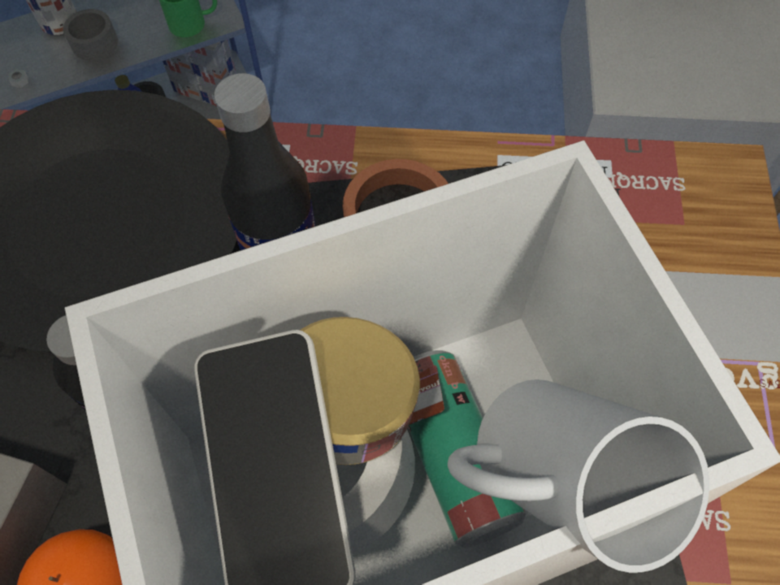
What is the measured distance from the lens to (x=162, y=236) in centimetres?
66.8

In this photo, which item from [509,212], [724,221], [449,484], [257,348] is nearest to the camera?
[257,348]

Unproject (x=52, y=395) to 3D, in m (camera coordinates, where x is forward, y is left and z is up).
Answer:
(0.606, 0.267, -0.081)

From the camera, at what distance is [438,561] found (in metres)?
0.55

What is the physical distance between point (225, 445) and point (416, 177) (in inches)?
13.50

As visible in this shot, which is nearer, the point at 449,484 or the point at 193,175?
the point at 449,484

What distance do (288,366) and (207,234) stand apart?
27.4 centimetres

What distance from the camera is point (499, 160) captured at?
70.9 centimetres

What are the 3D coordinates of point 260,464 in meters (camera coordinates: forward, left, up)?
(0.411, 0.069, -0.092)

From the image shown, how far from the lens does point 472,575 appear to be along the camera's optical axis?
1.102 feet

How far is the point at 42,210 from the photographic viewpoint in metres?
0.68

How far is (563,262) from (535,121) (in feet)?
4.82

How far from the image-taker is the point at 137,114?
71.6cm

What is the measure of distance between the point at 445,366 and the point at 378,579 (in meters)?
0.16

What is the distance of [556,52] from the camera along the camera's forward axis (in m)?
2.00

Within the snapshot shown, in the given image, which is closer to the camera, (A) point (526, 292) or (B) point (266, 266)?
(B) point (266, 266)

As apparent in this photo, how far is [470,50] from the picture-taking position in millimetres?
2007
